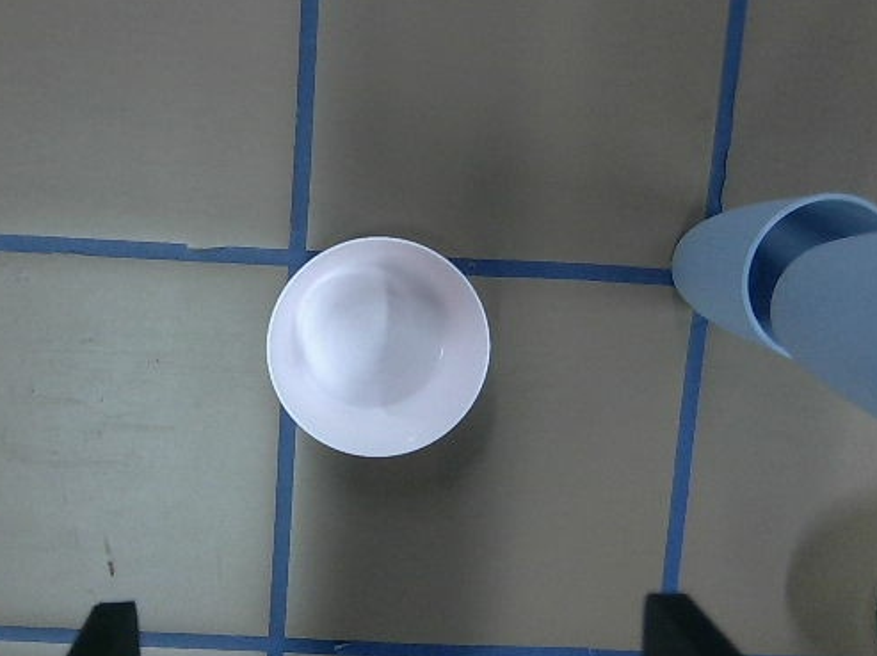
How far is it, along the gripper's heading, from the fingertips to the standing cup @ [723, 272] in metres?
Around 0.25 m.
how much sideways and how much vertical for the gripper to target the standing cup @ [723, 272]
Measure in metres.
Right 0.19 m / up 0.05 m.
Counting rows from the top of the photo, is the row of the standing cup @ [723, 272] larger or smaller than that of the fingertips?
Smaller.
